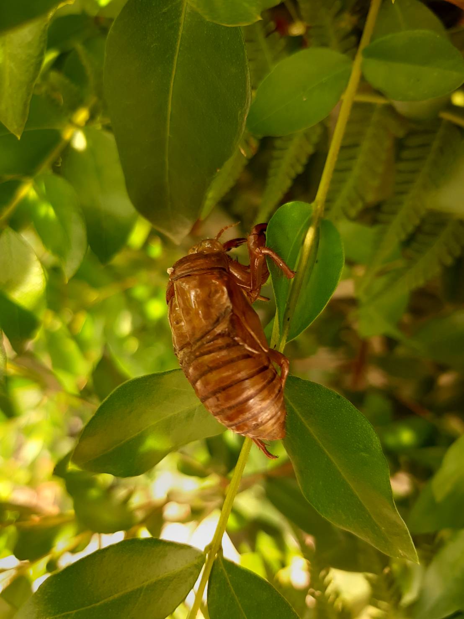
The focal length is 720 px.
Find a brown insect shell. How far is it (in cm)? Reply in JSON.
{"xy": [225, 348], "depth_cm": 11.3}
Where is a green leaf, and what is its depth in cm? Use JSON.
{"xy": [343, 467], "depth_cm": 9.5}
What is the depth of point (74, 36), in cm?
12.3
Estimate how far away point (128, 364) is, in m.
0.16
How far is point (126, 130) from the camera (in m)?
0.10
